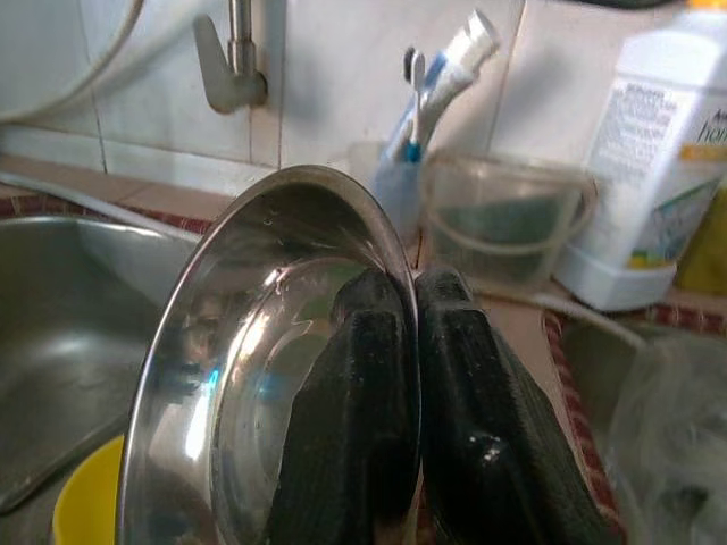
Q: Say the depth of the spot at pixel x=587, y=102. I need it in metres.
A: The spot at pixel x=587, y=102 sits about 0.375 m away.
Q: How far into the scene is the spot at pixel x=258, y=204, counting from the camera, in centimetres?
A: It's 16.6 cm away.
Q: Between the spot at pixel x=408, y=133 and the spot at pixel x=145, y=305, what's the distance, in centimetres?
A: The distance is about 29.2 cm.
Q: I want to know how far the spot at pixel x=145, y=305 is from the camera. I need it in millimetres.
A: About 434 mm.
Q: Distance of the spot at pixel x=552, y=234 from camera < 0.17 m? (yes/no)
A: no
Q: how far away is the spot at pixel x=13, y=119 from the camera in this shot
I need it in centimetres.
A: 46.3 cm or so.
